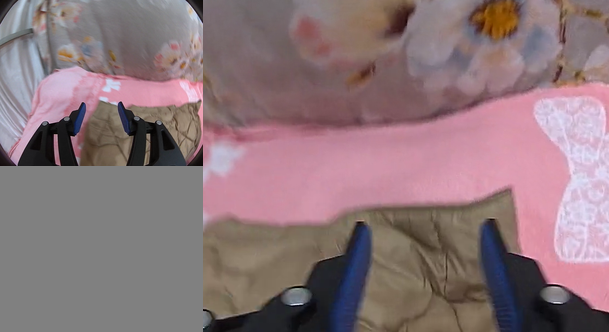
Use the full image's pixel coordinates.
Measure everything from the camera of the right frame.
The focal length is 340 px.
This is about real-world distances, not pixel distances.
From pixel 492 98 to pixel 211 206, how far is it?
47.6 cm

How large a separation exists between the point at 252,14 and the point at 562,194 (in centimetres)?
44.5

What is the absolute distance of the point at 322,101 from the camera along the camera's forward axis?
509mm

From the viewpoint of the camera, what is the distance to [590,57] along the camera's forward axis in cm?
44.0

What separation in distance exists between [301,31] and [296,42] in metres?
0.02

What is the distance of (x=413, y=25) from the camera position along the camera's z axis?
38.9cm

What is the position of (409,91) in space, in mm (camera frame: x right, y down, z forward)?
(5, -107, 482)

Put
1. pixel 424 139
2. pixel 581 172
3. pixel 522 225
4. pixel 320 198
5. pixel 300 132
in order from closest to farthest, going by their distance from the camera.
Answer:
1. pixel 522 225
2. pixel 581 172
3. pixel 320 198
4. pixel 424 139
5. pixel 300 132

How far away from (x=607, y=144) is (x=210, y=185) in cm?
60.9

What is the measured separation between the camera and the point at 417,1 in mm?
365

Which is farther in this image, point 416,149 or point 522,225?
point 416,149

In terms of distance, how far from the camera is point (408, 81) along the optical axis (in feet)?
1.53

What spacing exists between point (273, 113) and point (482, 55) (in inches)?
14.26

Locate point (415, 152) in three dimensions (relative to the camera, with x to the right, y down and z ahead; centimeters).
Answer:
(1.3, -1.9, 46.1)

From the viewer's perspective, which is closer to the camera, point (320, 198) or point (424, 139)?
point (320, 198)

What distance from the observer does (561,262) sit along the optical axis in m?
0.30

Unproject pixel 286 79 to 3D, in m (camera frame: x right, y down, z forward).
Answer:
(-0.180, -0.126, 0.470)

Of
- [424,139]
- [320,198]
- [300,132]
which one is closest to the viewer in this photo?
[320,198]

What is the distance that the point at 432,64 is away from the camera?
443 mm

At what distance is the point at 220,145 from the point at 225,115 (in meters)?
0.06

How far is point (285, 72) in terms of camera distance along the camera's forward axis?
46.0 centimetres

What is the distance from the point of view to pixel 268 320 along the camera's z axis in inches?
2.74

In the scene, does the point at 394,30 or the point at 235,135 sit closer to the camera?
the point at 394,30
